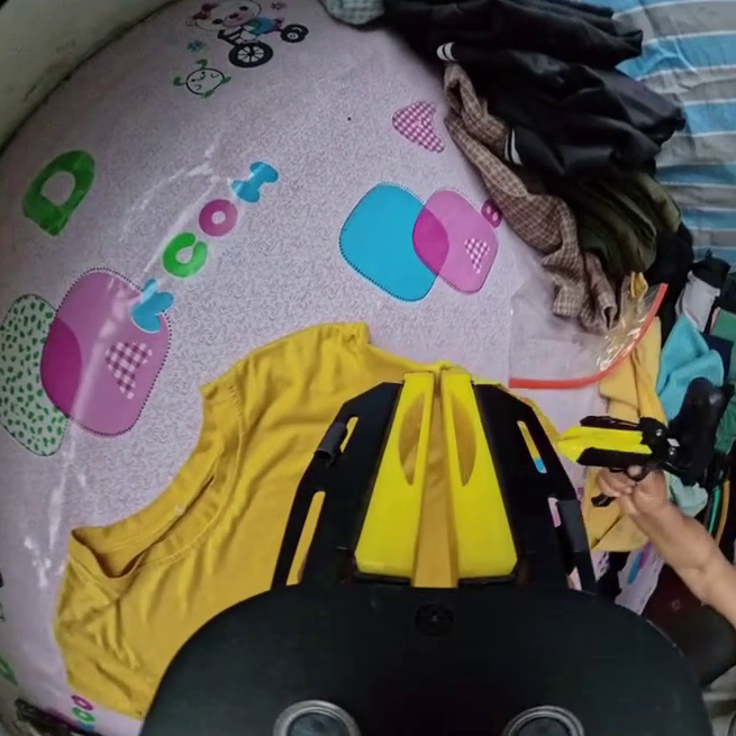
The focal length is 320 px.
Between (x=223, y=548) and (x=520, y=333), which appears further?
(x=520, y=333)

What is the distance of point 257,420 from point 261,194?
26.6 centimetres

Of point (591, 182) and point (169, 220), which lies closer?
point (169, 220)

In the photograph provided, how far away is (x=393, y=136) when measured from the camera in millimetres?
417

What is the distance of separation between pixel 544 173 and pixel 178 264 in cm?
51.7

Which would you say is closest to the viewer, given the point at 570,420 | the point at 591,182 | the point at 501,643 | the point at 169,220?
the point at 501,643

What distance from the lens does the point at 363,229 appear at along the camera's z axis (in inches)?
15.79

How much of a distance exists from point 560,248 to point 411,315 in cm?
32.2

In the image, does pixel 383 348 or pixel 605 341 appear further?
pixel 605 341

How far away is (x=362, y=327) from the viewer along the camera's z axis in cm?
39.3

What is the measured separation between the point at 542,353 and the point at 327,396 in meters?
0.411

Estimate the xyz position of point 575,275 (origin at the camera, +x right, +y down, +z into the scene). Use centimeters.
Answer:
(38.8, -18.2, 50.2)

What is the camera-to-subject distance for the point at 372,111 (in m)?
0.401

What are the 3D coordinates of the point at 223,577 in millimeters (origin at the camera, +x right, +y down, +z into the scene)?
(-193, 255, 329)

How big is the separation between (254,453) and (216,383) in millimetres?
87

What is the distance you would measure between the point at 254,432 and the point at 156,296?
0.186 metres

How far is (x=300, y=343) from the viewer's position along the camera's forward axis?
366 mm

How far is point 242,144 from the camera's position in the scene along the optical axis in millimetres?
336

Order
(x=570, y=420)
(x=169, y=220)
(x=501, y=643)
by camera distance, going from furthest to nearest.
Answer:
1. (x=570, y=420)
2. (x=169, y=220)
3. (x=501, y=643)

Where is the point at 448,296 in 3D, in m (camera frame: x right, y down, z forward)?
(0.118, -0.108, 0.455)

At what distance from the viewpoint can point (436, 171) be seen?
17.56 inches

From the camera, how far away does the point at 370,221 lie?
1.329 feet

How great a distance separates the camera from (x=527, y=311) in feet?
1.694
